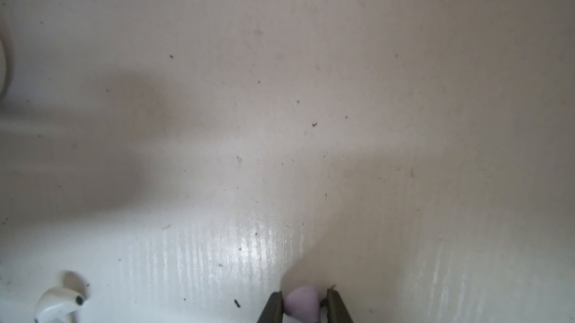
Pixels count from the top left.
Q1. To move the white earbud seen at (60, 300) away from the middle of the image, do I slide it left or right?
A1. left

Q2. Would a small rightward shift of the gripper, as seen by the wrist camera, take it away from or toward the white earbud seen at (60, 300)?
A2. away from

